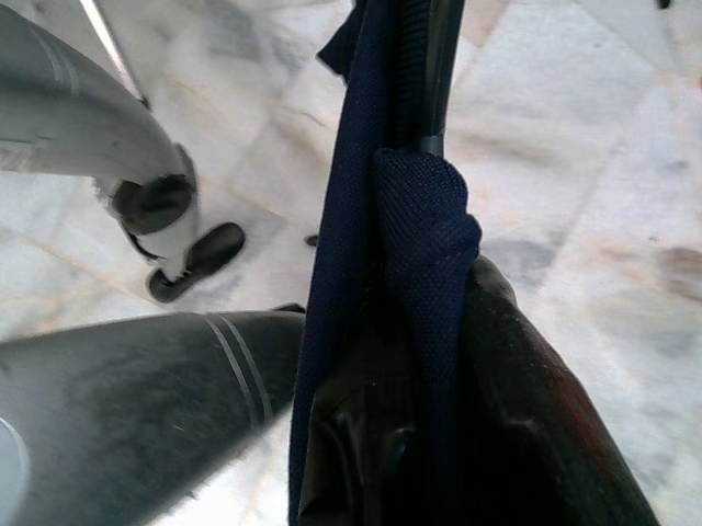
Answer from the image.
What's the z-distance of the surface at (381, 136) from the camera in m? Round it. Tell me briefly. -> Approximately 0.09 m.
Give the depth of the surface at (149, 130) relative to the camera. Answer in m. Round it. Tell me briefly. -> Estimated at 0.37 m.
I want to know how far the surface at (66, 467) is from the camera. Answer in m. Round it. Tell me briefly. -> It's about 0.14 m away.
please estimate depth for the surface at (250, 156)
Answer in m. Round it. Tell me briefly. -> 0.80 m, roughly.
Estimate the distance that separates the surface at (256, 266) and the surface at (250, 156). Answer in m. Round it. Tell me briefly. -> About 0.20 m apart.
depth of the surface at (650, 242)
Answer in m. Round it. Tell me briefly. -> Around 0.77 m.
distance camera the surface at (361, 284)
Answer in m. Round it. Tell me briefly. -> Roughly 0.08 m.
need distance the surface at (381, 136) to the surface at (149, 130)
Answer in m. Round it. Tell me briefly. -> Somewhere around 0.34 m.
